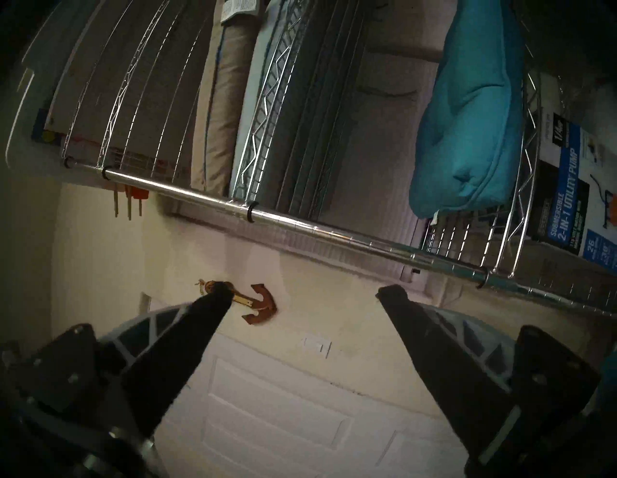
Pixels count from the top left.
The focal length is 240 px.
(1) Does the camera see pixel (506, 174) from a shorter distance than pixel (88, 312)? Format: JSON
Solution: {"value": true}
(2) Estimate depth: pixel (445, 89). In millimetres, please. Format: JSON
Solution: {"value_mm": 379}
(3) In this picture, how far from the camera is pixel (428, 129)? In millimetres, please. Format: JSON
Solution: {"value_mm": 537}
(4) What distance separates pixel (289, 427) from the camera? In millimetres, please. Format: JSON
Solution: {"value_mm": 885}
(5) For this image, determine the depth of pixel (181, 76). In millimetres, please. Format: JSON
Solution: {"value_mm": 573}
(6) Pixel (461, 32): less than 110mm from camera? Format: JSON
Solution: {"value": false}
(7) what is distance between pixel (461, 32) and pixel (506, 174)
In millimetres, please. Format: JSON
Solution: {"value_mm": 233}
(8) Please compute the straight-line distance between pixel (88, 312) and pixel (181, 76). In millimetres, please. Format: JSON
Solution: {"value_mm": 1498}
